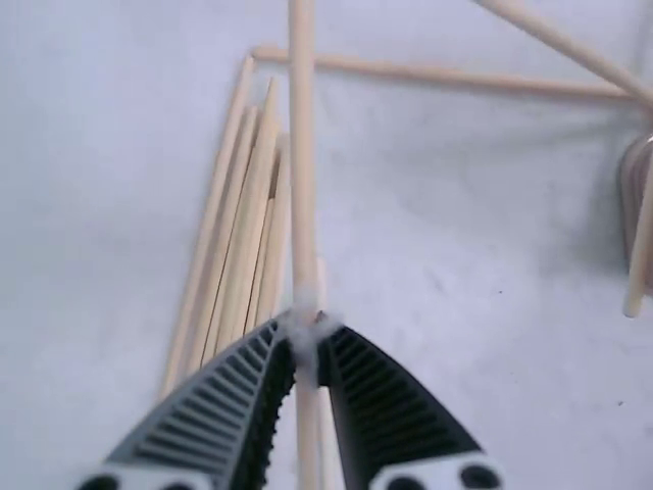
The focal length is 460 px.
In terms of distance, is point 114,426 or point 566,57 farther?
point 114,426

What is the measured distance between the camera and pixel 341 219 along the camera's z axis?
200mm

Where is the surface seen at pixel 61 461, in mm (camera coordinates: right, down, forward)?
(-128, 104, 222)

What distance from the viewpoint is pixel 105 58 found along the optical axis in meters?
0.194

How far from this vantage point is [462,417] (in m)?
0.211

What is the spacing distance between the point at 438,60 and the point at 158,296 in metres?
0.157

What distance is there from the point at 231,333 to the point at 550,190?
0.152 meters

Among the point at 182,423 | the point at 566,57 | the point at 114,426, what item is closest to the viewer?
the point at 182,423

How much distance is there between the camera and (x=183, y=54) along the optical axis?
0.192 metres

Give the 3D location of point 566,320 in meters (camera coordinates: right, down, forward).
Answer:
(0.105, 0.032, 0.202)

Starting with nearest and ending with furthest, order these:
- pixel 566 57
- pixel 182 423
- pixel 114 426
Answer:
pixel 182 423
pixel 566 57
pixel 114 426

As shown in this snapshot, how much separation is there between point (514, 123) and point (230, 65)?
4.73 inches

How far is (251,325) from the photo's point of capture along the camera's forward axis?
208mm

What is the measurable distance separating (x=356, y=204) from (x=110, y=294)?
4.64 inches

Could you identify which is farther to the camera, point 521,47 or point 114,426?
point 114,426

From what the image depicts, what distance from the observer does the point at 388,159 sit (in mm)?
195

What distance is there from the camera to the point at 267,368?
0.106 meters

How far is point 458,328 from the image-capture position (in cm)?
20.5

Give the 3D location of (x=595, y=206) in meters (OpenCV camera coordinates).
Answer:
(0.113, -0.017, 0.195)

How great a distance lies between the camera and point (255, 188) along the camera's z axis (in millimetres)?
198

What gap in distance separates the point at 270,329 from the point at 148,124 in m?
0.124

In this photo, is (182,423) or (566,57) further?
(566,57)

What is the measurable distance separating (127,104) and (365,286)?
0.128 meters
